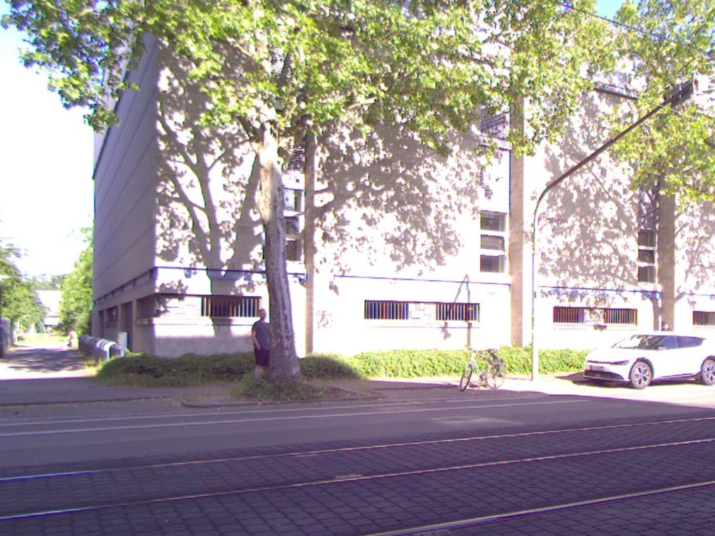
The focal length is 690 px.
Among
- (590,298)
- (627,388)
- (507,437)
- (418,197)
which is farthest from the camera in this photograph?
(590,298)

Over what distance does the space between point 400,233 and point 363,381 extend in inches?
253

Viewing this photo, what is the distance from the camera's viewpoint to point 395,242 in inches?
876

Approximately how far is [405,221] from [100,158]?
2178 centimetres

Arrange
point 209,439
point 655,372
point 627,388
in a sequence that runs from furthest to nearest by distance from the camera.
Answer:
1. point 655,372
2. point 627,388
3. point 209,439

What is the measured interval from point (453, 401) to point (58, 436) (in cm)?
701

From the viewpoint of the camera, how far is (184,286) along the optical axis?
64.5ft

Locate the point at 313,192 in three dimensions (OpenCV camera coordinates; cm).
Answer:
(-121, -209, 2048)

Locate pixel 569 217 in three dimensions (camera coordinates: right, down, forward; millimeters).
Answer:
(7988, -1834, 25206)

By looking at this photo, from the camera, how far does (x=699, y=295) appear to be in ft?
91.5

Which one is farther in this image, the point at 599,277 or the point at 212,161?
the point at 599,277

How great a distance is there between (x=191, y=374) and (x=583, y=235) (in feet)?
50.0

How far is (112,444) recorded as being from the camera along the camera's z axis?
875 cm

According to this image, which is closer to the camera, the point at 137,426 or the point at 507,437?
the point at 507,437

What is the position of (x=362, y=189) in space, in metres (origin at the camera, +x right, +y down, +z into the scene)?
(0.22, -2.34, 21.87)

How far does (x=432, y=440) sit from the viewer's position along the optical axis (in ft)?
26.1

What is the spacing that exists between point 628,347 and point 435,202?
7968 millimetres

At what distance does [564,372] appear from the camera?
20.2m

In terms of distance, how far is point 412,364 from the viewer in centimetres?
2033

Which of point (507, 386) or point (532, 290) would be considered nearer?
point (507, 386)

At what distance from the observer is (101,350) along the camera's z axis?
2332cm

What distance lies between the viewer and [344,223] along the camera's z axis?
21.6 m

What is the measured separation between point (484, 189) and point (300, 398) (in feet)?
39.8
